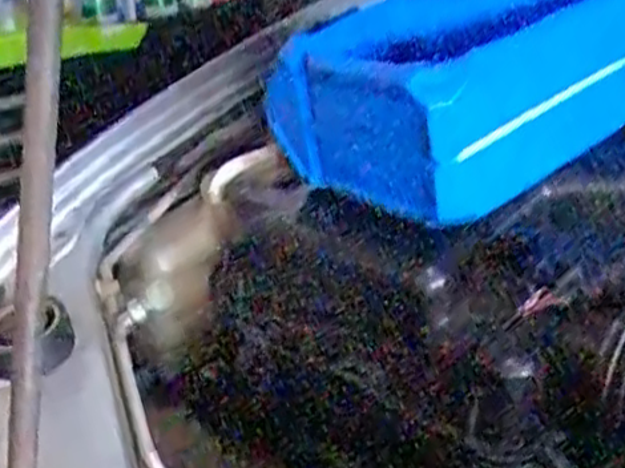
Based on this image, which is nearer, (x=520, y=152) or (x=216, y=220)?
(x=520, y=152)

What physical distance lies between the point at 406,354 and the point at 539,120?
15.7 cm

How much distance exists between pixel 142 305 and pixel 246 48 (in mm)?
281

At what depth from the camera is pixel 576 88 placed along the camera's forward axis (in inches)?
20.77

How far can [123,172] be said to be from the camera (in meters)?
0.62

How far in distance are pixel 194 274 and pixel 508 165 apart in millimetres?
250

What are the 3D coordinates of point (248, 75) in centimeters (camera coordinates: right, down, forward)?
(-5.2, -12.7, 70.5)

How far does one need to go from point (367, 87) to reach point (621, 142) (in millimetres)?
168

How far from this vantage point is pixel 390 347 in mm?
534

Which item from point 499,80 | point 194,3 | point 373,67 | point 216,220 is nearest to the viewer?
point 499,80

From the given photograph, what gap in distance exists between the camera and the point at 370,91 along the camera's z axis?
554 millimetres

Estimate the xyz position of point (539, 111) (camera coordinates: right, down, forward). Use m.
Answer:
(0.130, -0.070, 0.511)

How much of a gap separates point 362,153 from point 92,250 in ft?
0.63

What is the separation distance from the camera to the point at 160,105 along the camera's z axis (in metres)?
0.65

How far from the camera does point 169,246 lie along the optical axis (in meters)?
0.63

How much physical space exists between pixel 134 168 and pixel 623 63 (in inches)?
13.03

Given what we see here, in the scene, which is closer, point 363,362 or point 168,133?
point 363,362

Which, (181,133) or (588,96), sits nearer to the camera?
(588,96)

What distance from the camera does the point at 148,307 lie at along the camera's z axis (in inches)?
20.26

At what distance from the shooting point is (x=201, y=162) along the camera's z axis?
67.5cm

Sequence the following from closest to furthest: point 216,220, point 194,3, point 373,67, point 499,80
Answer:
point 499,80 < point 373,67 < point 216,220 < point 194,3

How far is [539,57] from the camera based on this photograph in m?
0.52

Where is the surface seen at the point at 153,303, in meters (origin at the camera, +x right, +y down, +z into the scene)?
(-0.094, 0.041, 0.517)
